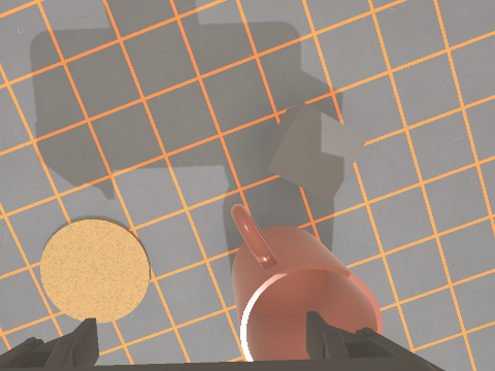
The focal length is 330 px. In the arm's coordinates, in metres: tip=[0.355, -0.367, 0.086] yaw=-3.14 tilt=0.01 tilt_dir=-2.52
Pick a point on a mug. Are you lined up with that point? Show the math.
Mug: at (293, 291)
Going straight down, the gripper lands at: (205, 260)
Error right in the picture ≈ 0.070 m
Error up in the picture ≈ -0.026 m
Picture right, in the arm's axes = (cos(yaw), sin(yaw)) = (cos(-3.14), sin(-3.14)) = (-1.000, -0.002)
Picture up, in the arm's axes = (-sin(yaw), cos(yaw)) = (0.002, -1.000)
Move = error right × picture right + error up × picture up = 0.070 × (-1.000, -0.002) + (-0.026) × (0.002, -1.000) = (-0.070, 0.026) m
Goal = tip + move = (0.355, -0.367) + (-0.070, 0.026) = (0.285, -0.341) m
Length of the move = √((-0.070)² + 0.026²) = 0.075 m
Lined up (within 0.02 m)? 0.075 ≥ 0.02, so no
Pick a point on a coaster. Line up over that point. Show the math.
Coaster: at (95, 270)
Going straight down, the gripper lands at: (205, 260)
Error right in the picture ≈ -0.088 m
Error up in the picture ≈ -0.004 m
Picture right, in the arm's axes = (cos(yaw), sin(yaw)) = (cos(-3.14), sin(-3.14)) = (-1.000, -0.002)
Picture up, in the arm's axes = (-sin(yaw), cos(yaw)) = (0.002, -1.000)
Move = error right × picture right + error up × picture up = -0.088 × (-1.000, -0.002) + (-0.004) × (0.002, -1.000) = (0.088, 0.004) m
Goal = tip + move = (0.355, -0.367) + (0.088, 0.004) = (0.443, -0.363) m
Length of the move = √(0.088² + 0.004²) = 0.088 m
Lined up before the move (within 0.02 m)? 0.088 ≥ 0.02, so no
